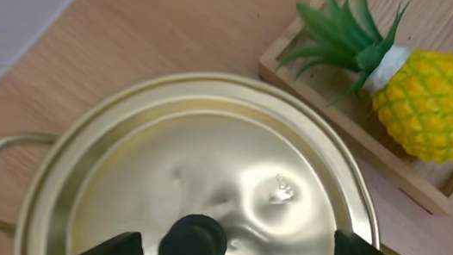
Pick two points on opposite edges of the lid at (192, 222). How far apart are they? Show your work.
Physical size ≈ 17.4 cm
Endpoints: (20, 222), (375, 222)
Size in pixels = 375 - 20 = 355 px
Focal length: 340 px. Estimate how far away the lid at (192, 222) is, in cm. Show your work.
Depth = focal length · physical size / size in pixels = 340 · 17.4 / 355 = 16.7 cm
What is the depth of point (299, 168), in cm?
17.2
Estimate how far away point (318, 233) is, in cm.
16.6
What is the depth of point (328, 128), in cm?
17.3
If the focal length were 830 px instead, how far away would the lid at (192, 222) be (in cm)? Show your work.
Depth = focal length · physical size / size in pixels = 830 · 17.4 / 355 = 40.7 cm
